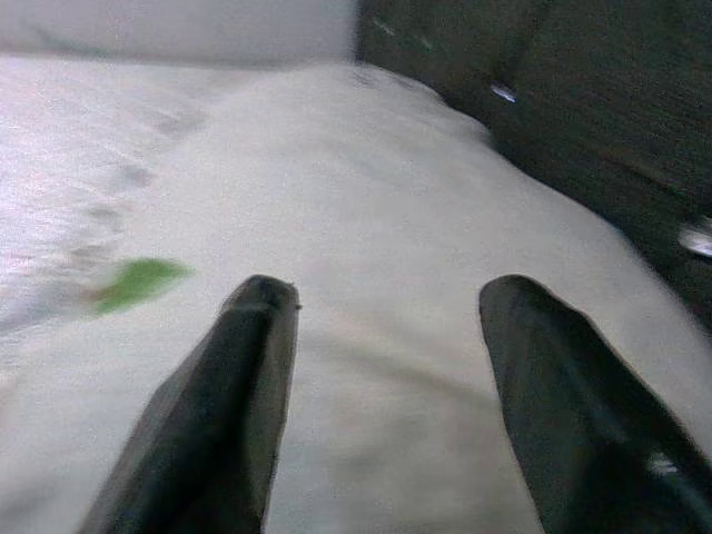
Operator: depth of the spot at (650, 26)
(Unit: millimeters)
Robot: Its depth is about 261 millimeters.
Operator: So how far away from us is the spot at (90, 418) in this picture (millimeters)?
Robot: The depth is 158 millimeters.
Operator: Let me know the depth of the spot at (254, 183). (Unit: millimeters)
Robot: About 260 millimeters.
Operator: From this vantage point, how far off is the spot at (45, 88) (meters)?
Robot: Its depth is about 0.944 meters.
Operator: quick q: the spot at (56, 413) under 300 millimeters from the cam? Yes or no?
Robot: Yes
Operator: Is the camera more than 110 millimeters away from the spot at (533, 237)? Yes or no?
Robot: Yes
